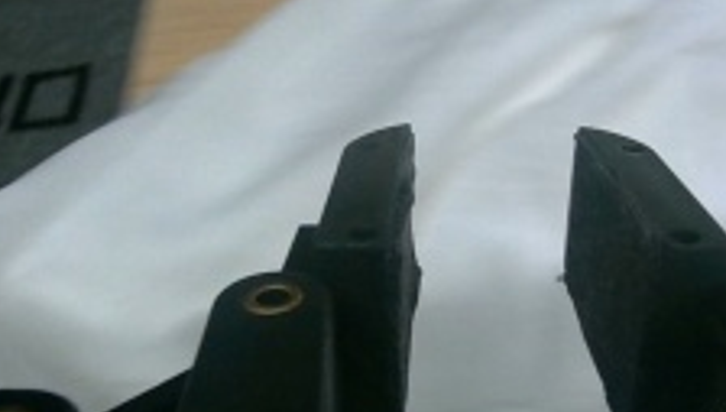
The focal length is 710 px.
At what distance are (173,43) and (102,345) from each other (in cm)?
11.4

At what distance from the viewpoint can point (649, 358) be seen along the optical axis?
78mm

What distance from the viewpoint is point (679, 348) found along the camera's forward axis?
0.08m

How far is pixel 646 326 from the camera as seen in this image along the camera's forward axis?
0.08 metres

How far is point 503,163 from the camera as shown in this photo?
212 mm

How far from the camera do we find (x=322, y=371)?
0.06m

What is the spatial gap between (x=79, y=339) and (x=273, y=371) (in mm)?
154

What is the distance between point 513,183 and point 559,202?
0.01m

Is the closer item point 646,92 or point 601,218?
point 601,218

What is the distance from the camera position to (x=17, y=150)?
42.17 inches

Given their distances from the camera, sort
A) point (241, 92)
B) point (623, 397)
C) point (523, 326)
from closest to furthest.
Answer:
point (623, 397), point (523, 326), point (241, 92)

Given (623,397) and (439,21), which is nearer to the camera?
(623,397)

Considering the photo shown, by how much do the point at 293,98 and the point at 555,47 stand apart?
0.300 ft

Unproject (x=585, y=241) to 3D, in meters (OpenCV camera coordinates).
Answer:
(0.031, 0.005, 0.097)

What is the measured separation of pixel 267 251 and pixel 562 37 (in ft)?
0.41

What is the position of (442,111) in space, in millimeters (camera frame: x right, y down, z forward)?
(26, -30, 225)

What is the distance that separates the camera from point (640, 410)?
0.265 feet

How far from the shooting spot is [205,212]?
0.22 m

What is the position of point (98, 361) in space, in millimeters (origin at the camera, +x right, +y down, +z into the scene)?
(-69, 41, 196)

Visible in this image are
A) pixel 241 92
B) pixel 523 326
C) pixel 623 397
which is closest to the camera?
pixel 623 397

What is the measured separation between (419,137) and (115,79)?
1.00 meters

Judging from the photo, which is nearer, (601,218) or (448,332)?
(601,218)

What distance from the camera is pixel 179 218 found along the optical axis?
217 mm
